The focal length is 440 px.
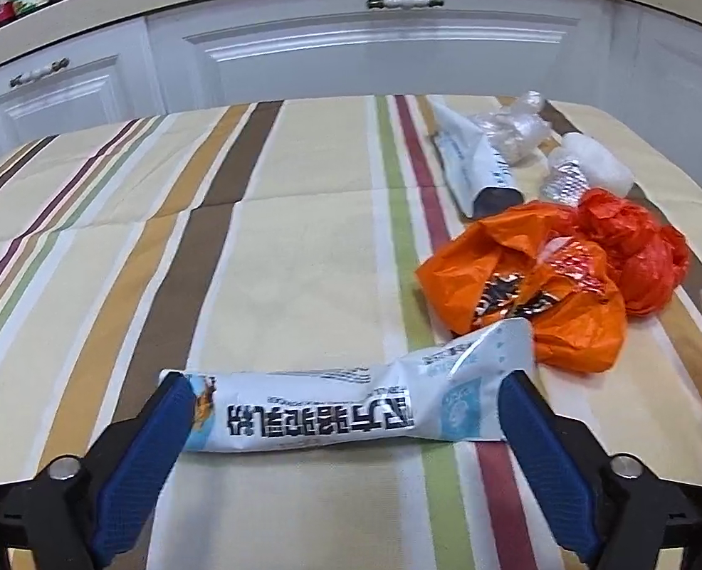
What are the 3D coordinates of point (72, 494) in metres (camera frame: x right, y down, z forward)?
(-0.052, 0.040, 0.064)

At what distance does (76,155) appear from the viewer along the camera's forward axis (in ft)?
1.280

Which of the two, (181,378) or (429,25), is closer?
(181,378)

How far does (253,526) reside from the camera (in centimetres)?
12.8

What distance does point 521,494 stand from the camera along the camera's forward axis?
129mm

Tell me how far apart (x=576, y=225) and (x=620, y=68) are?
0.711m

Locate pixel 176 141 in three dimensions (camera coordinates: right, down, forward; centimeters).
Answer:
(-16.5, -13.4, 37.7)

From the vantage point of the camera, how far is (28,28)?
455mm

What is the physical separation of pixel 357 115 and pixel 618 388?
32.3cm

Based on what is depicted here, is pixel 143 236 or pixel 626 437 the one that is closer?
pixel 626 437

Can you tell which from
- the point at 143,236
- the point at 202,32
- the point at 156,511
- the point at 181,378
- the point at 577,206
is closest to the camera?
the point at 181,378

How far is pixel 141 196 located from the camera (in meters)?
0.301

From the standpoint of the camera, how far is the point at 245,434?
13.7cm

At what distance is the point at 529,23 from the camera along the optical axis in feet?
1.964

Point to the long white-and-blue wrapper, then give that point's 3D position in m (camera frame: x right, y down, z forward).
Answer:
(347, 408), at (-0.001, 0.040, 0.139)

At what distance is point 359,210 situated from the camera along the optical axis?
262mm

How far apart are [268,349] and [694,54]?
720 mm

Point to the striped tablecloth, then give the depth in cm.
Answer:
(62, 266), 24.1 cm

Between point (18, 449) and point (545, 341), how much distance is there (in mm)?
231
